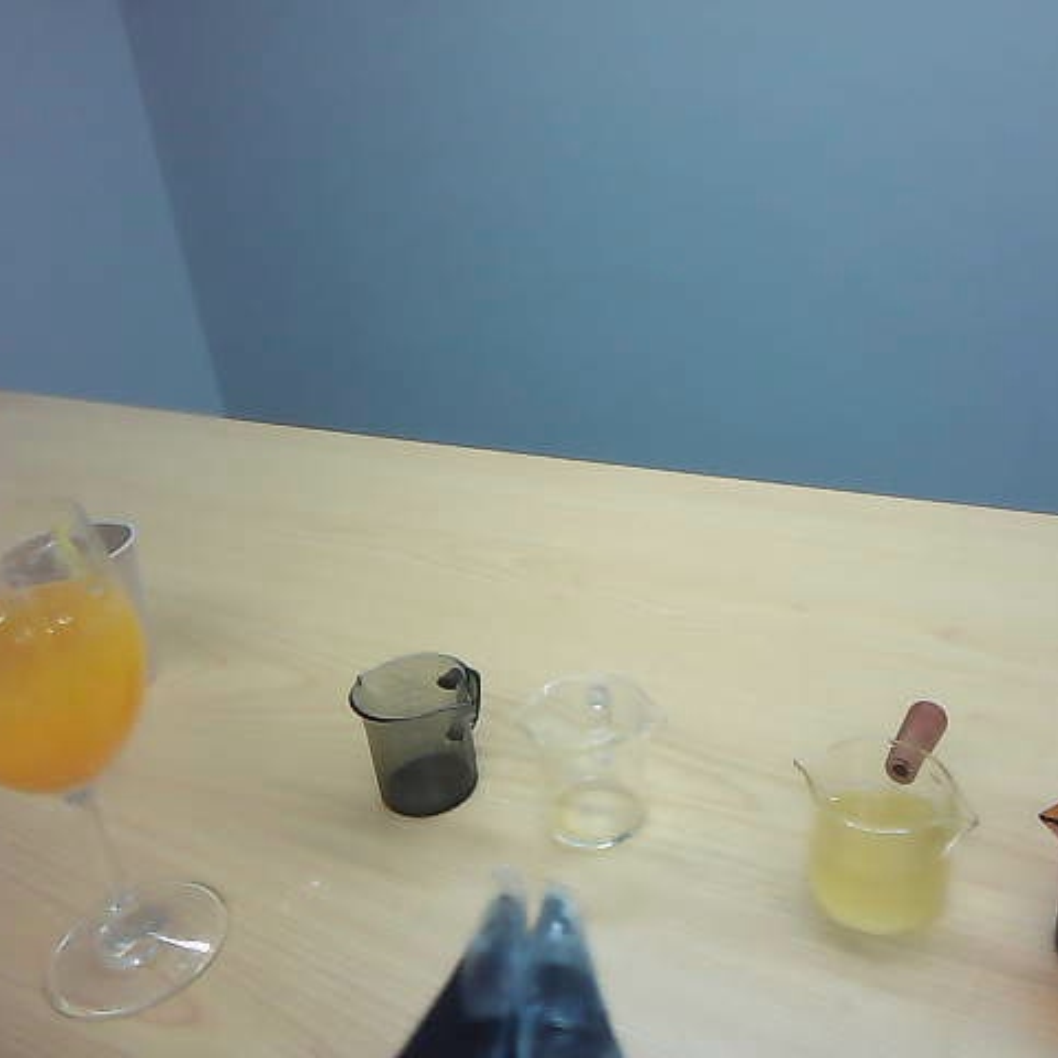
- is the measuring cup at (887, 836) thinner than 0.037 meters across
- No.
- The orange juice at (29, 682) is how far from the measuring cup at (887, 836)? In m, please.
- They're about 0.321 meters apart.
